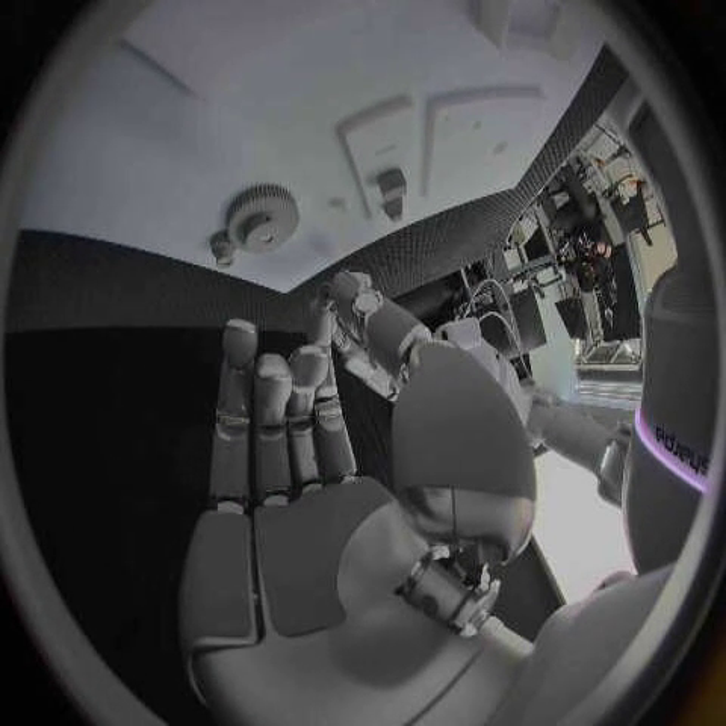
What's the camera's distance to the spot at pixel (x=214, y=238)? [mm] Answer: 136
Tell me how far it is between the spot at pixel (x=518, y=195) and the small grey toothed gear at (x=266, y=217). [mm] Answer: 375
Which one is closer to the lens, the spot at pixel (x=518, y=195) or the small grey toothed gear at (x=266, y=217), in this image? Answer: small grey toothed gear at (x=266, y=217)
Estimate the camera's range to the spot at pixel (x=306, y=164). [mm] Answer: 118
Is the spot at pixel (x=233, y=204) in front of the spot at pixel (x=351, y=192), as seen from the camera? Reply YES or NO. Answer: YES.
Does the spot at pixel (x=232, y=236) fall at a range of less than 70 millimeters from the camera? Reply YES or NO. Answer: NO.
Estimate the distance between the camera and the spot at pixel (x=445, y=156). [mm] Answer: 141
